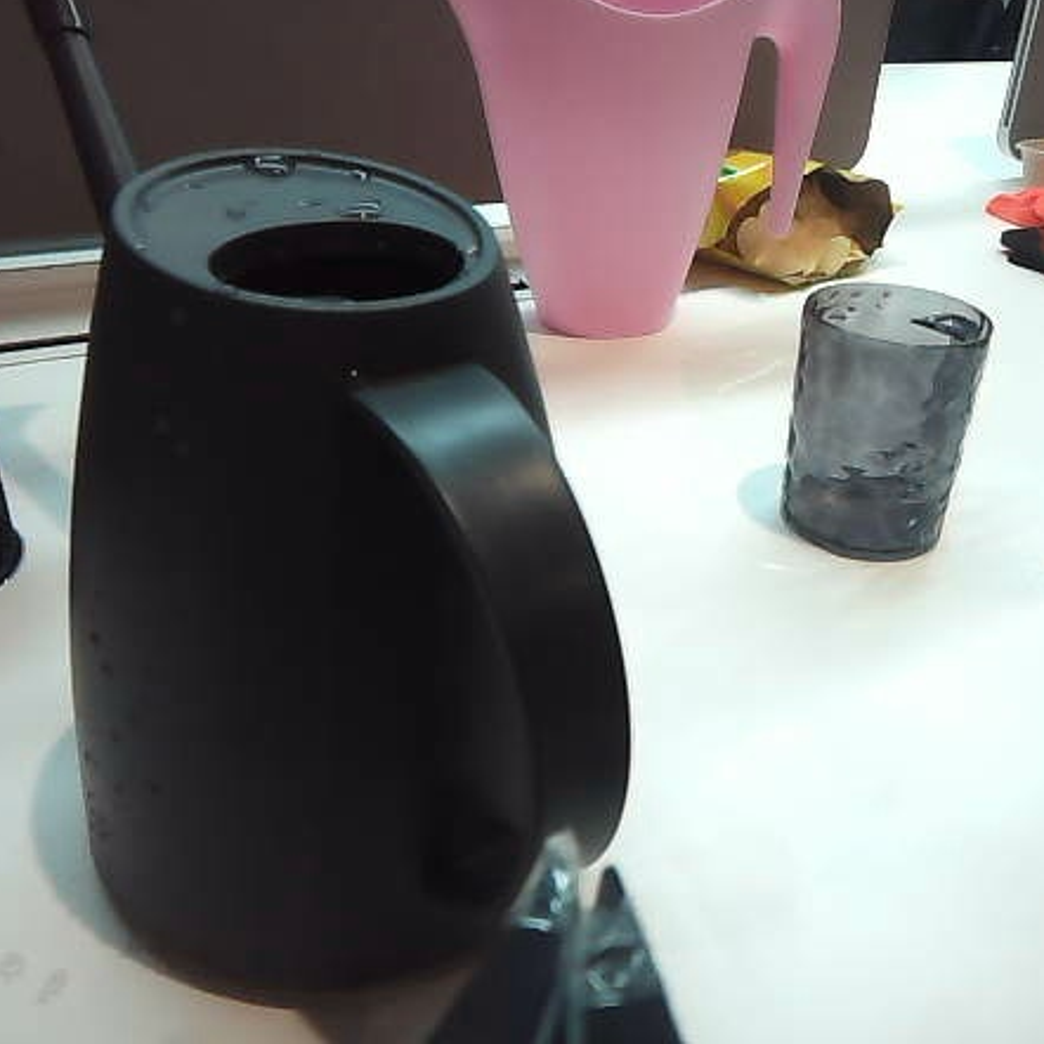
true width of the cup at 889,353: 0.07m.
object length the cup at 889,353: 0.12m.
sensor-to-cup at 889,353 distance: 0.41m.
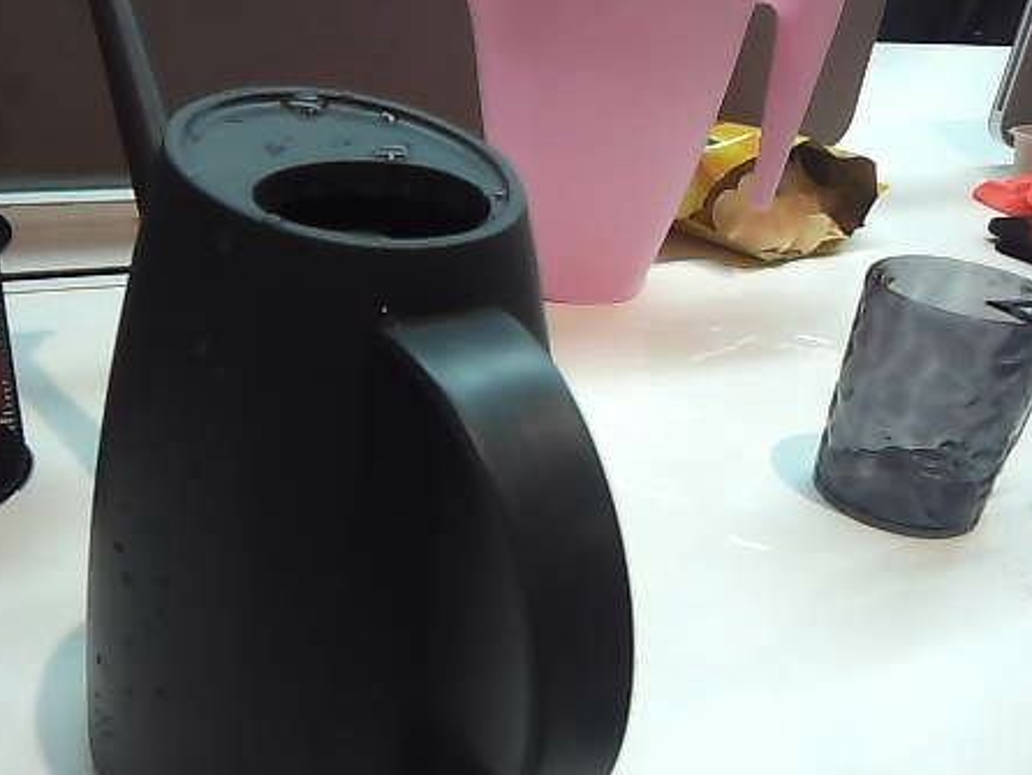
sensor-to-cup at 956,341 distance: 0.40m.
